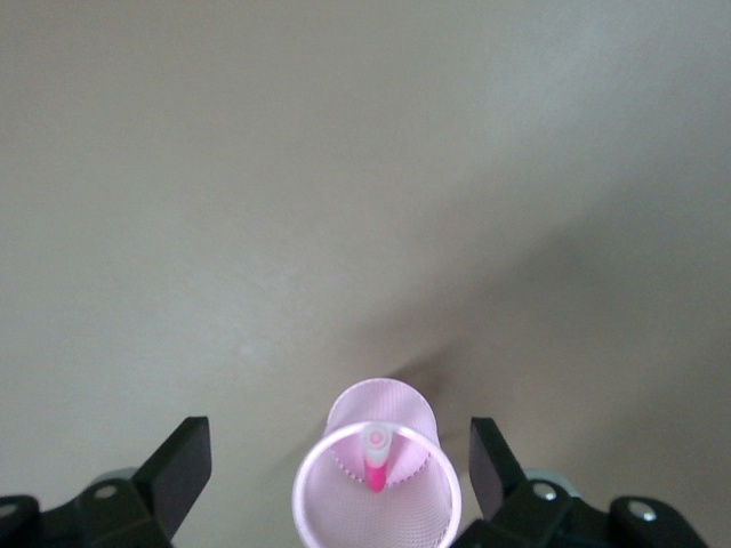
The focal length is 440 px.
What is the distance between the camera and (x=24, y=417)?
1.144 ft

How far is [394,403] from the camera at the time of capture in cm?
29.4

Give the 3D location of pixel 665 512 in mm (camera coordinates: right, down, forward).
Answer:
(64, 51, 95)

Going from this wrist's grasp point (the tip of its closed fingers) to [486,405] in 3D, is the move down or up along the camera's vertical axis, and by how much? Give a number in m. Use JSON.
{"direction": "down", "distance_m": 0.032}

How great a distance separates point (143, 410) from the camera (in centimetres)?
34.3

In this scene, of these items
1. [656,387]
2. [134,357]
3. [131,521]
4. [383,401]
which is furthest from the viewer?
[134,357]

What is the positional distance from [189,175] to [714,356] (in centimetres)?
40.6

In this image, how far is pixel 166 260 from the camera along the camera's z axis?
33.5 cm

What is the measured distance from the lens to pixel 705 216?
0.311 meters

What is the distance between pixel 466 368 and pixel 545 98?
202 mm

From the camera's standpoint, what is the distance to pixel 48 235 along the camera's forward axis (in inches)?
13.34

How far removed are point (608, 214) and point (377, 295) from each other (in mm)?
175

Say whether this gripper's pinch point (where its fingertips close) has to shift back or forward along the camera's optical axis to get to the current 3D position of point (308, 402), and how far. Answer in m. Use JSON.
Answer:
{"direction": "forward", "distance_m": 0.171}

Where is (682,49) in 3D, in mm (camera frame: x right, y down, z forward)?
(219, -160, 306)

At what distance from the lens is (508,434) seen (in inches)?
12.86

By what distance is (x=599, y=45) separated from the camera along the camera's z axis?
1.014ft

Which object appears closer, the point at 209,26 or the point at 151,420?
the point at 209,26

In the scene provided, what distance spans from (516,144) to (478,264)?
0.295ft

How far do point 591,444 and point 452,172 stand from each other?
0.224 m

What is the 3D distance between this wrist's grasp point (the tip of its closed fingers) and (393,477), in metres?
0.188

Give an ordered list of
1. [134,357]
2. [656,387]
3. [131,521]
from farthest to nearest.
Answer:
[134,357], [656,387], [131,521]

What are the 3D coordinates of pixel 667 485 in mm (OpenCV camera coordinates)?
(219, 152, 321)

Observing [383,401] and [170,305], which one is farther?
[170,305]

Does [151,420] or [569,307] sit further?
[151,420]

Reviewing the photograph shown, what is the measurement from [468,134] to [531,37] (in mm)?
81

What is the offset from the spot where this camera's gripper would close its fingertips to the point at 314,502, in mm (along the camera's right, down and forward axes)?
(-23, 75, 106)

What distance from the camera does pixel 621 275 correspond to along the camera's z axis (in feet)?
1.037
